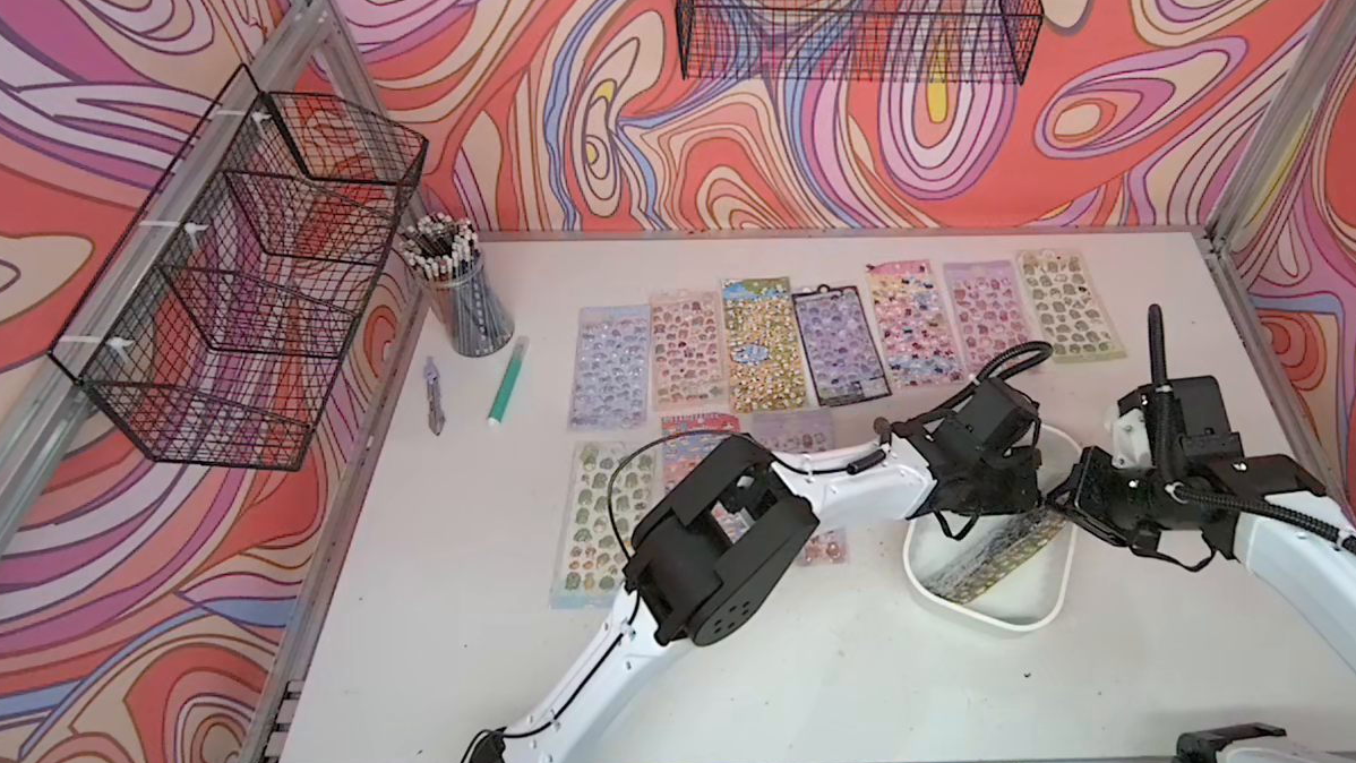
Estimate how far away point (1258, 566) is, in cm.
58.0
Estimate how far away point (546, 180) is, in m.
1.189
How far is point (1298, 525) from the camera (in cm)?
55.8
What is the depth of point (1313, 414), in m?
1.069
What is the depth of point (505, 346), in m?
1.091
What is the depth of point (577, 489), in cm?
96.9
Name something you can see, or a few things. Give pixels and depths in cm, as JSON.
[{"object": "mesh pen cup with pens", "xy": [442, 253], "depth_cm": 96.5}, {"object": "blue grey pen", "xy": [431, 375], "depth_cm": 105.4}]
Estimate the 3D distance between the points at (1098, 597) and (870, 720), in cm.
28.4
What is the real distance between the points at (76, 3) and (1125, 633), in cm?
109.3
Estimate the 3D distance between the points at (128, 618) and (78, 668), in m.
0.056
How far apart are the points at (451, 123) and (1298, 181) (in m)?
1.130
